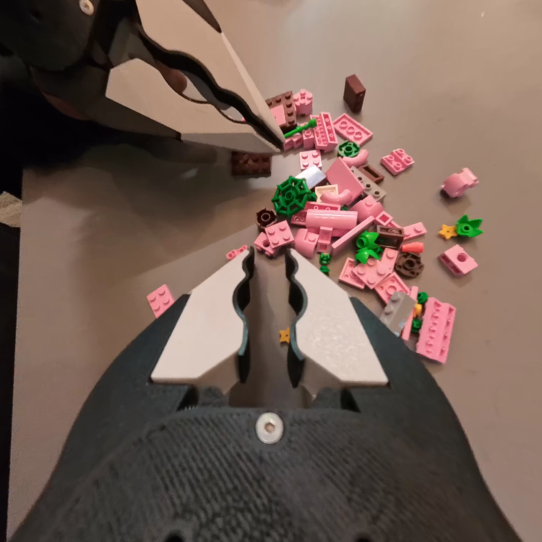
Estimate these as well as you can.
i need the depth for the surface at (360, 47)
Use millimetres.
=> 208 mm
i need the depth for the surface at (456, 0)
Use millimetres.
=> 205 mm
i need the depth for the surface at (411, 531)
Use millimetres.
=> 37 mm
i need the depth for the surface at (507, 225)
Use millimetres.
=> 143 mm
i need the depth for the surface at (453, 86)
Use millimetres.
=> 180 mm
